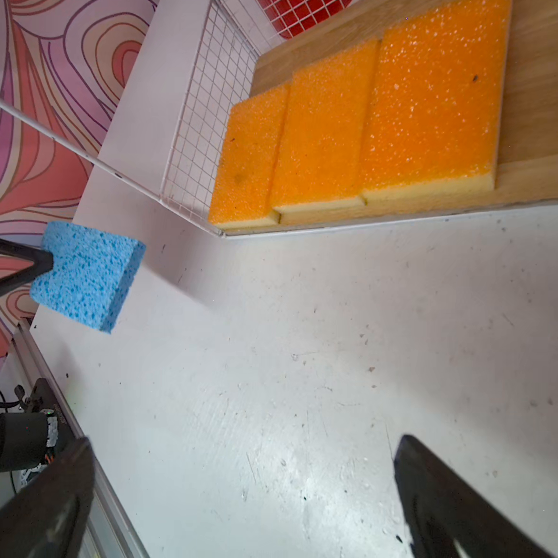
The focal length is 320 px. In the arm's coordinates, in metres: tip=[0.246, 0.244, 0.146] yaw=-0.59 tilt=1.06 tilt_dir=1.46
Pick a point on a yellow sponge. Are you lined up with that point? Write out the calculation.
Yellow sponge: at (316, 175)
Going straight down, the gripper lands at: (379, 437)
Error right in the picture ≈ -0.003 m
Error up in the picture ≈ 0.157 m
Picture right, in the arm's axes = (cos(yaw), sin(yaw)) = (cos(-0.59), sin(-0.59)) = (0.831, -0.556)
Picture up, in the arm's axes = (-sin(yaw), cos(yaw)) = (0.556, 0.831)
Move = error right × picture right + error up × picture up = -0.003 × (0.831, -0.556) + 0.157 × (0.556, 0.831) = (0.085, 0.132) m
Goal = tip + move = (0.246, 0.244) + (0.085, 0.132) = (0.331, 0.376) m
Distance to move = √(0.085² + 0.132²) = 0.157 m
Lined up (within 0.02 m)? 0.157 ≥ 0.02, so no
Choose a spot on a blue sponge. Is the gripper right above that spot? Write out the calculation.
Blue sponge: at (84, 288)
Going straight down, the gripper lands at: (379, 437)
Error right in the picture ≈ -0.191 m
Error up in the picture ≈ 0.106 m
Picture right, in the arm's axes = (cos(yaw), sin(yaw)) = (cos(-0.59), sin(-0.59)) = (0.831, -0.556)
Picture up, in the arm's axes = (-sin(yaw), cos(yaw)) = (0.556, 0.831)
Move = error right × picture right + error up × picture up = -0.191 × (0.831, -0.556) + 0.106 × (0.556, 0.831) = (-0.100, 0.194) m
Goal = tip + move = (0.246, 0.244) + (-0.100, 0.194) = (0.146, 0.438) m
Distance to move = √((-0.100)² + 0.194²) = 0.218 m
Lined up (within 0.02 m)? 0.218 ≥ 0.02, so no
